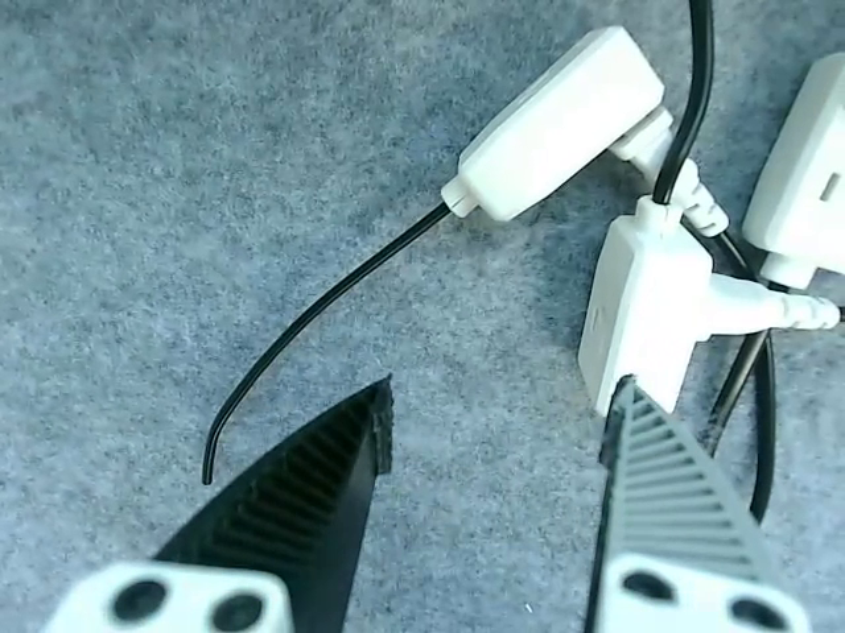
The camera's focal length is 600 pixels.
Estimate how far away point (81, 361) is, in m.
0.213
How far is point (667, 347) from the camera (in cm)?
15.1
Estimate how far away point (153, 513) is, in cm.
22.9
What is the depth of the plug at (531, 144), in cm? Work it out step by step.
Physical size ≈ 5.8 cm
Edges: (452, 210), (642, 54)
Size in pixels = √((642 - 452)² + (210 - 54)²) = 246 px
Distance = focal length × physical size / size in pixels = 600 × 5.8 / 246 = 14.1 cm
